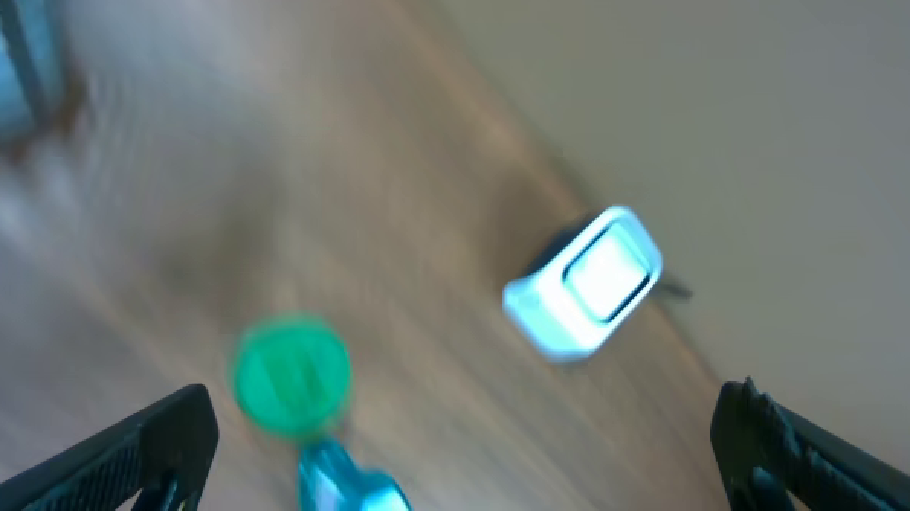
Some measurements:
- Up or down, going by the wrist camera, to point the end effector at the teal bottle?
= down
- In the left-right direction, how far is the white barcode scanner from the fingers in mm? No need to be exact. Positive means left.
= -111
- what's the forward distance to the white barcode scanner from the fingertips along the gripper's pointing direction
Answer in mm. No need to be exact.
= 315
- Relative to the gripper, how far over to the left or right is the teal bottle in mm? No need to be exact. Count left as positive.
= +73
